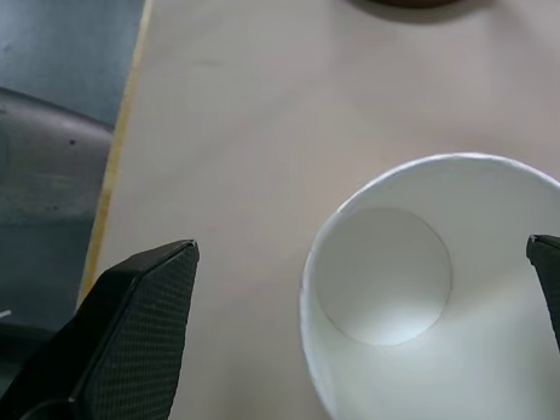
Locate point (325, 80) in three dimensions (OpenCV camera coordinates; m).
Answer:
(0.018, -0.049, 0.179)

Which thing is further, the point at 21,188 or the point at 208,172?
the point at 21,188

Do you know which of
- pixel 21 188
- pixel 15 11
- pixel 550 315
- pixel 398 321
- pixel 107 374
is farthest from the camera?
pixel 15 11

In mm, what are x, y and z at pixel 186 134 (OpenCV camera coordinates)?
(-33, -27, 177)

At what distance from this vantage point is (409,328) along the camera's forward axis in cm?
17.1

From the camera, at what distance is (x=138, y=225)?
0.573 feet

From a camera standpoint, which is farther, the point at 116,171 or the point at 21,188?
the point at 21,188

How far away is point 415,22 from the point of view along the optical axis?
0.181 meters

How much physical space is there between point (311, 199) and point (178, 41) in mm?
77

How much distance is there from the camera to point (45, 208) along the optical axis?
0.342 m

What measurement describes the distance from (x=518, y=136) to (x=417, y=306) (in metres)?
0.077

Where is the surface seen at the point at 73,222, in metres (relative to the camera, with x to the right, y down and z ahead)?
(-0.155, 0.009, 0.372)

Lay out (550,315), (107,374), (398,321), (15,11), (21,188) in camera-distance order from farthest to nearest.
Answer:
(15,11)
(21,188)
(398,321)
(550,315)
(107,374)

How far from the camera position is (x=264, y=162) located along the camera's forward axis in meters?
0.177

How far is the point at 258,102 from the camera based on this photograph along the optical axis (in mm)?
178

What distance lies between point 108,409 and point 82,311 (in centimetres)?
1.5

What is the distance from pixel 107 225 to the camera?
0.176 meters

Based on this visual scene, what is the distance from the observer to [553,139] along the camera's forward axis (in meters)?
0.180

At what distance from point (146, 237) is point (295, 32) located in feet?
0.309

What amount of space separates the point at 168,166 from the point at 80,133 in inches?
8.19

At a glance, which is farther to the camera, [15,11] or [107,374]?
[15,11]

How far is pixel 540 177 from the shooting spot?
0.350 ft

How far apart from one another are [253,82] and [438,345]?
115 millimetres
